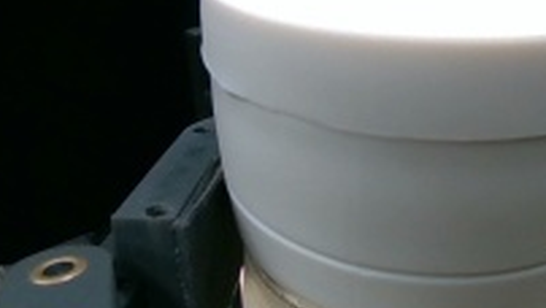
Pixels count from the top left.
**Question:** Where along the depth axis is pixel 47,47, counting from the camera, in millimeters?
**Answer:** 1296mm

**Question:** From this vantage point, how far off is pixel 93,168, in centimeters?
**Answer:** 148.0cm

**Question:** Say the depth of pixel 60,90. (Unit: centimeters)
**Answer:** 135.3cm

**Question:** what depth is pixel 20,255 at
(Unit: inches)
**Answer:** 57.5in

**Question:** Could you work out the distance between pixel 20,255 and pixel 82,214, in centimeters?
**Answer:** 15.5cm

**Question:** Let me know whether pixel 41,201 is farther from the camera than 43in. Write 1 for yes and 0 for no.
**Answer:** 1

